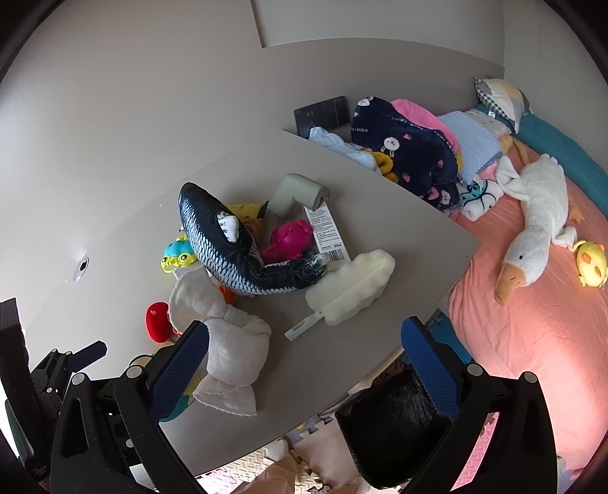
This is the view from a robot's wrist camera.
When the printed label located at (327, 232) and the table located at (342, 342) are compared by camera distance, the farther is the printed label.
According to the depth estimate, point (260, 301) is 24 cm from the camera.
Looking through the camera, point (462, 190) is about 58 cm away.
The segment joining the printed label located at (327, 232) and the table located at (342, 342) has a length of 12 cm.
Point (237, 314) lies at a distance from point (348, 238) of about 16 cm.
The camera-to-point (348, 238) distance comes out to 28 cm.
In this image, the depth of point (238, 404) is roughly 16 cm.
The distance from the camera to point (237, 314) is 20 cm.
